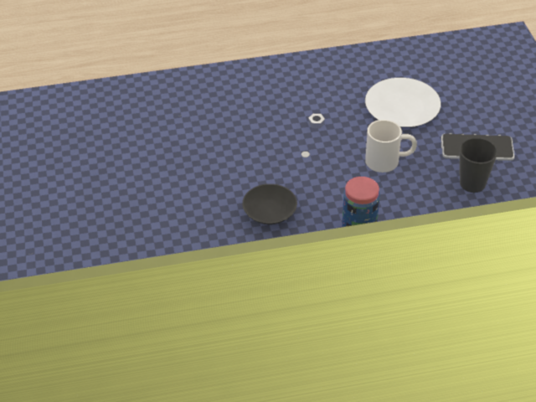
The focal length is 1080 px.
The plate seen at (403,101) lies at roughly 8.4ft from the camera.
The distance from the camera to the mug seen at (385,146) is 7.7ft.
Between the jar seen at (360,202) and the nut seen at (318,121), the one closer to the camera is the jar.
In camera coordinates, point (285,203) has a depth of 7.7ft.
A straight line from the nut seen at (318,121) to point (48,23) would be 7.0ft long.
